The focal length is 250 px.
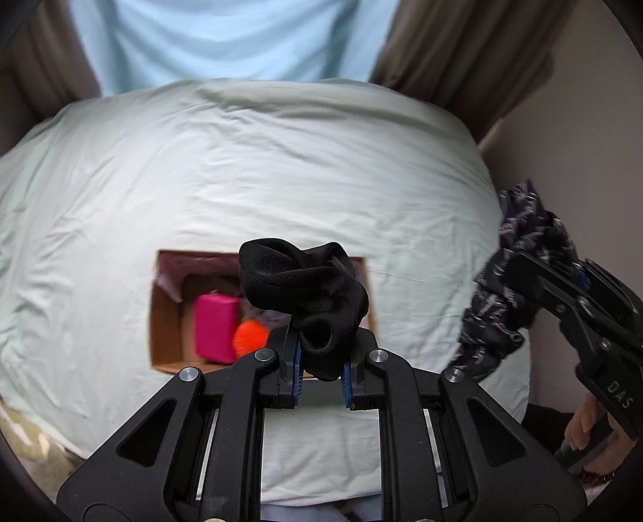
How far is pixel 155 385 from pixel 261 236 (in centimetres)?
35.1

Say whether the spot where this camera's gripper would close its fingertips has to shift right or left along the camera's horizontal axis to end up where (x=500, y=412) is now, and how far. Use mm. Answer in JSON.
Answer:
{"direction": "right", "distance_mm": 50}

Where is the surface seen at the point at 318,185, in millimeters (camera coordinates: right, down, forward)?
(-6, -135, 516)

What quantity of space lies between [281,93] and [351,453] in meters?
0.837

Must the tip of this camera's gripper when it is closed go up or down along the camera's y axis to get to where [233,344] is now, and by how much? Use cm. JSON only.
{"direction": "down", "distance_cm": 10.7}

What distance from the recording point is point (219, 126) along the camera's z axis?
20.93 inches

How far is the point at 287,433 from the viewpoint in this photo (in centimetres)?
32.8

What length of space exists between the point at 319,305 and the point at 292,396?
0.035 m

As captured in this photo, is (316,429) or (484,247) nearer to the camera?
(316,429)

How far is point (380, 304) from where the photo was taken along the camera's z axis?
1.457 ft

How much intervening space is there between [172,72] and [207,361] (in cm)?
103.1

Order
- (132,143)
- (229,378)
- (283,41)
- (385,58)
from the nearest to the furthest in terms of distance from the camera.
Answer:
(229,378) → (132,143) → (385,58) → (283,41)

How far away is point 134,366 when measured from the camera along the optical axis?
31.4cm

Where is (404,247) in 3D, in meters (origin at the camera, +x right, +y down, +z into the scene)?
(0.174, -0.001, 0.496)

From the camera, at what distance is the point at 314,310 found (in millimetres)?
89

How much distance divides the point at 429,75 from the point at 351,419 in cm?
97.3

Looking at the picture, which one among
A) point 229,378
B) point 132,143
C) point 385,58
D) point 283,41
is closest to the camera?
point 229,378

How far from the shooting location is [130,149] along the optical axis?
0.469 meters

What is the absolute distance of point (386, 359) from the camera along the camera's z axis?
0.074 m

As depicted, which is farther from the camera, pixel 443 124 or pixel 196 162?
pixel 443 124

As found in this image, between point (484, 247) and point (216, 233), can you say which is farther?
point (484, 247)

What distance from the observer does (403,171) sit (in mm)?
575

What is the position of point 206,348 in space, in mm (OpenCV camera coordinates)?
(-173, 152, 322)

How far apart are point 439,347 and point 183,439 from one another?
19.51 inches

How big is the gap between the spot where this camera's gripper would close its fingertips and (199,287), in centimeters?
33.8

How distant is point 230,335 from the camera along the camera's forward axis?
331mm

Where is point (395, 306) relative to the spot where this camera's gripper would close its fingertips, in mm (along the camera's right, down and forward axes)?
(142, 77, 316)
